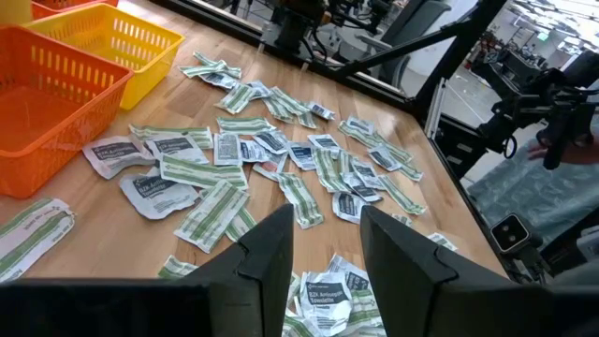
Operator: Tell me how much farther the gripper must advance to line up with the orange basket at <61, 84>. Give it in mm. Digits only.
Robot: 224
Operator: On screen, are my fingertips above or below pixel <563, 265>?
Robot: above
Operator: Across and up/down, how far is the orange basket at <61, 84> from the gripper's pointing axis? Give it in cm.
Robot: left: 25.9 / up: 3.4
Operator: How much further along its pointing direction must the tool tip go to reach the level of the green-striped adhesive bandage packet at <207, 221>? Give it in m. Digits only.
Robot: 0.147
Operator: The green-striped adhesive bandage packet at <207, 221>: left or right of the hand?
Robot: left
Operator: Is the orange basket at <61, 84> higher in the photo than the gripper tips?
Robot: yes
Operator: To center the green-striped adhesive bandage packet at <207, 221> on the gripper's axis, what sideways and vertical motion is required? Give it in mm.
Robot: left: 97 / down: 82
